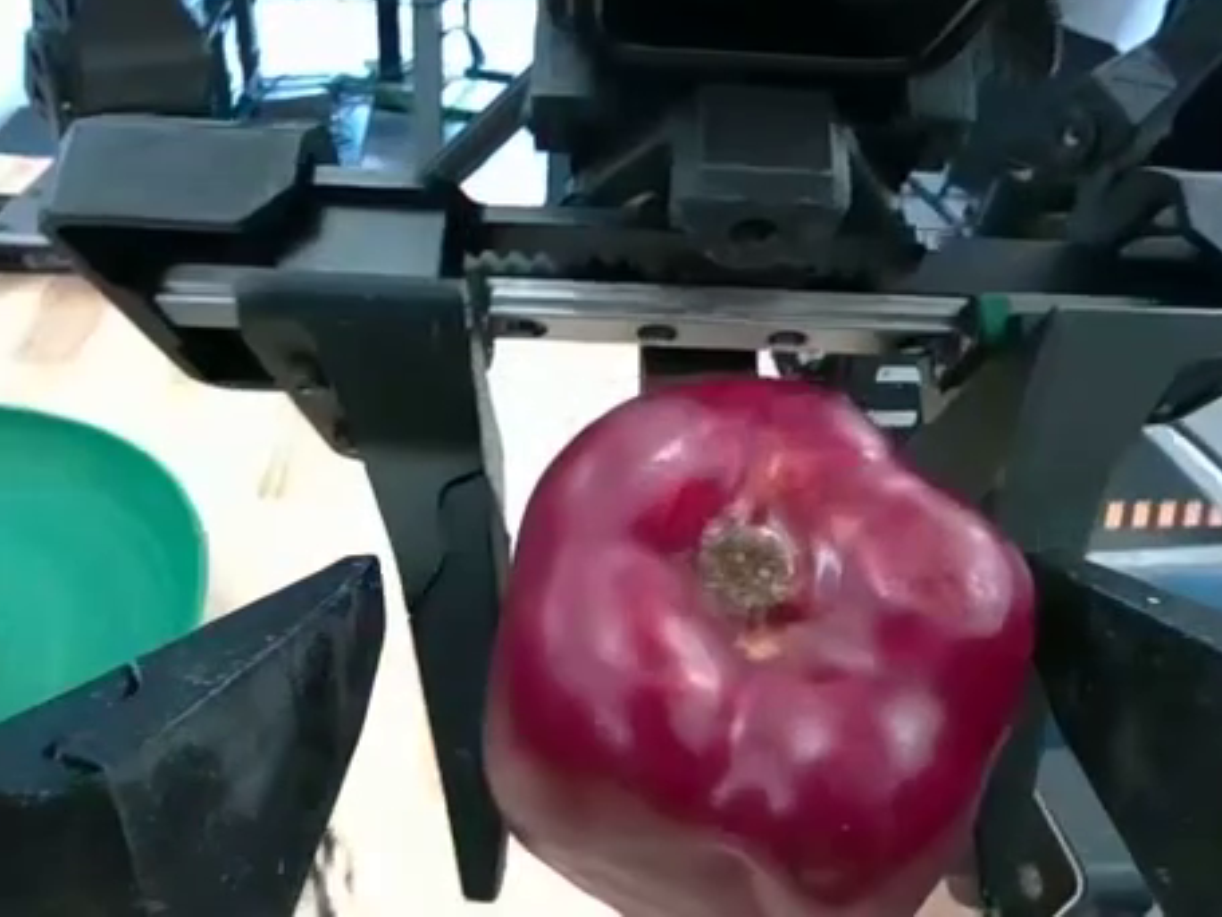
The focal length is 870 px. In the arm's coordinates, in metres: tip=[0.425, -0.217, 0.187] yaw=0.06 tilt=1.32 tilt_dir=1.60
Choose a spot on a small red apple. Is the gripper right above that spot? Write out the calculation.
Small red apple: pixel (757, 647)
Going straight down, the gripper lands at: (705, 594)
Error right in the picture ≈ 0.001 m
Error up in the picture ≈ -0.022 m
Picture right, in the arm's axes = (cos(yaw), sin(yaw)) = (cos(0.06), sin(0.06)) = (0.998, 0.060)
Picture up, in the arm's axes = (-sin(yaw), cos(yaw)) = (-0.060, 0.998)
Move = error right × picture right + error up × picture up = 0.001 × (0.998, 0.060) + (-0.022) × (-0.060, 0.998) = (0.002, -0.022) m
Target = tip + move = (0.425, -0.217) + (0.002, -0.022) = (0.427, -0.239) m
Distance to move = √(0.002² + (-0.022)²) = 0.022 m
Lined up (within 0.02 m)? 0.022 ≥ 0.02, so no
